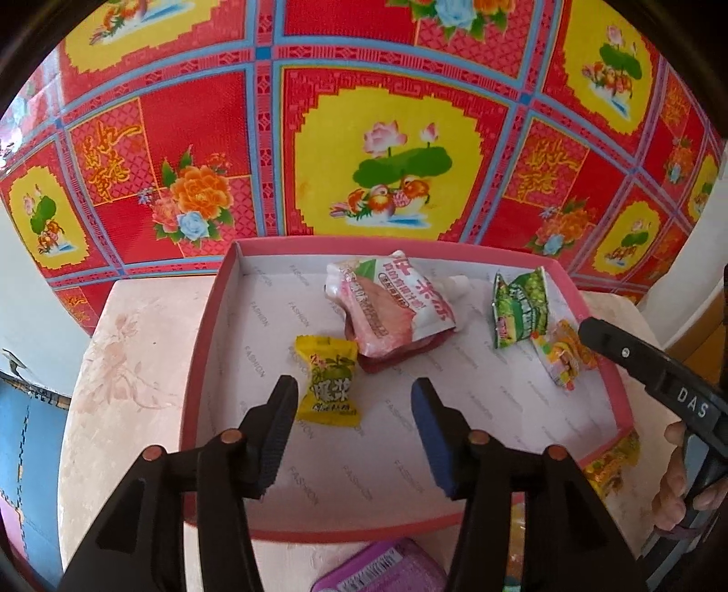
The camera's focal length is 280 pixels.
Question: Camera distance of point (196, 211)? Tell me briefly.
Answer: The photo places point (196, 211) at a depth of 15.6 cm.

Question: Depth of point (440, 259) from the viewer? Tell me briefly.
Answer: From the lens, point (440, 259) is about 20.6 cm away.

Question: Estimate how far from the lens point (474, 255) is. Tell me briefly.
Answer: From the lens, point (474, 255) is about 20.5 cm away.

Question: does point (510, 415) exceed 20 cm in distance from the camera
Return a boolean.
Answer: False

